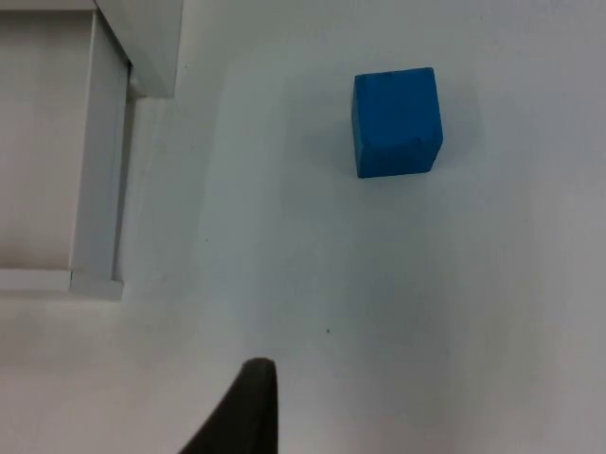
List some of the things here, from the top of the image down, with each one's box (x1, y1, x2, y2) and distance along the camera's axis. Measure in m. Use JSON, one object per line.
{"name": "white drawer", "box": [0, 10, 129, 299], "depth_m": 0.423}
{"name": "blue cube", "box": [352, 68, 443, 178], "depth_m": 0.347}

